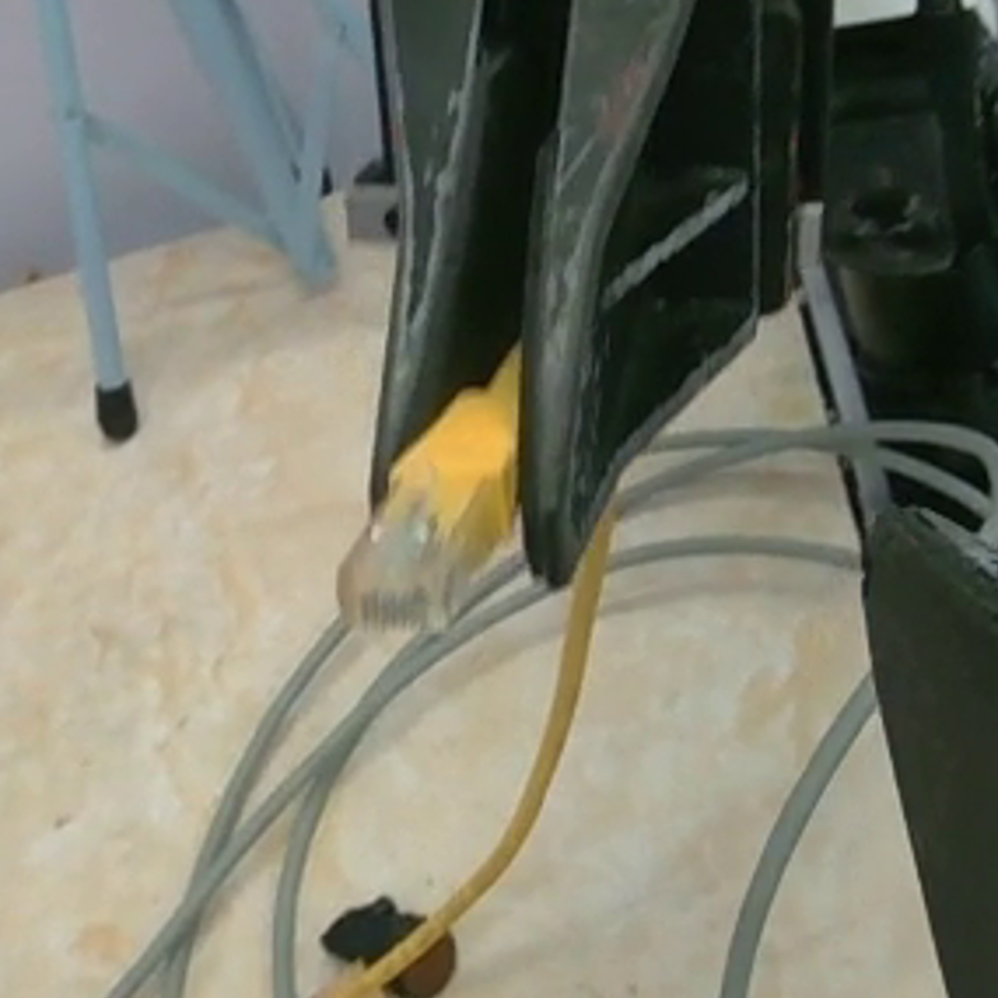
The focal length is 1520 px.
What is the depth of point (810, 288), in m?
0.618
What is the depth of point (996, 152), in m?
0.469
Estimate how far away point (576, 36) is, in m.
0.194
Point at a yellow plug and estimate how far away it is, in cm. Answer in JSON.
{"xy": [446, 513], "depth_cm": 16.2}
